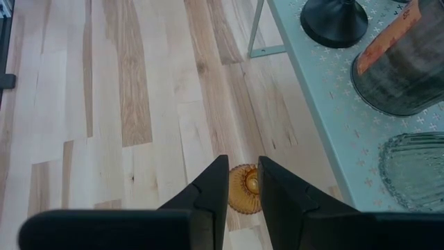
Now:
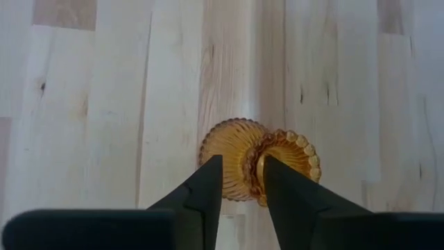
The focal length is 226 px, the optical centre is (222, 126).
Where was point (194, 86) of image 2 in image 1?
[211, 156]
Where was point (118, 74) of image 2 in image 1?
[169, 161]
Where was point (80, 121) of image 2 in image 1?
[154, 191]
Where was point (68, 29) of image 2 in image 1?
[139, 144]
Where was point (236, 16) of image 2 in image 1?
[224, 112]
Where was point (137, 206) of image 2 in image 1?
hidden
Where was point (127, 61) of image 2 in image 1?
[172, 152]
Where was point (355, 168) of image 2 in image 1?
[321, 179]
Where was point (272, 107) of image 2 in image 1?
[258, 156]
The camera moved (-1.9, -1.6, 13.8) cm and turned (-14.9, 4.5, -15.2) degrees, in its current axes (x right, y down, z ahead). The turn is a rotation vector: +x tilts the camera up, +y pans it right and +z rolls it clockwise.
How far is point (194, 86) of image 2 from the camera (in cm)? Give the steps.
Match in image 1: (211, 156)
Lens distortion: small
With the camera's turn undone = (211, 156) rotated by (14.9, -4.5, 15.2) degrees = (193, 91)
Parallax in y = 91 − 86 = 5 px, too small to triangulate
Depth by eye ≈ 18.5 cm
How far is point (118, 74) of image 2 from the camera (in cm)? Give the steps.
Match in image 1: (169, 161)
Lens distortion: small
With the camera's turn undone = (169, 161) rotated by (14.9, -4.5, 15.2) degrees = (150, 85)
Parallax in x = 150 − 118 = 32 px
Pixels from centre = 150 − 222 = -72 px
Depth = (focal length × move right − pixels from centre × move ahead) ÷ parallax = (226 × (-1.9) − (-72) × 13.8) ÷ 32 = (-429.4 − (-993.6)) ÷ 32 = 564.2 ÷ 32 = 17.6 cm
